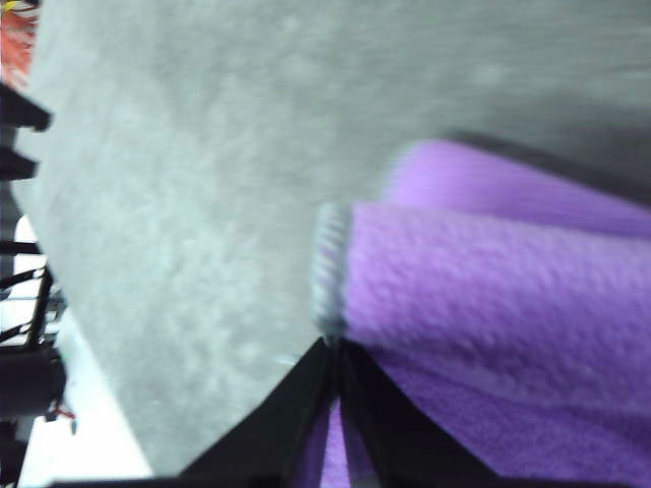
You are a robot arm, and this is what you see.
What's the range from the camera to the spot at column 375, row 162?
I'd say 0.195 m.

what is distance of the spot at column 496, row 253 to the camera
It's roughly 0.125 m from the lens.

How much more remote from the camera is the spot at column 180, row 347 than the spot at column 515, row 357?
The spot at column 180, row 347 sits 0.177 m further back.

